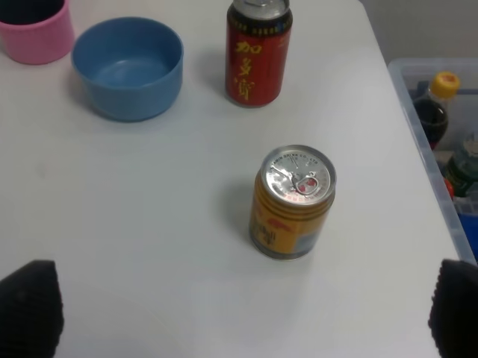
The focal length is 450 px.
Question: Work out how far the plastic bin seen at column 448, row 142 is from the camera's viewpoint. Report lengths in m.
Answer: 0.676

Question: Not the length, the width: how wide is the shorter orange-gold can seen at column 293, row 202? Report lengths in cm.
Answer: 6.2

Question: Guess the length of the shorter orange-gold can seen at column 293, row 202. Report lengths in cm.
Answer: 10.2

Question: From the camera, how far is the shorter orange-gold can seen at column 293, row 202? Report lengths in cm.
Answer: 33.3

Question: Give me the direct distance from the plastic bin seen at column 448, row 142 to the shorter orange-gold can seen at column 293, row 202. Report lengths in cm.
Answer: 44.4

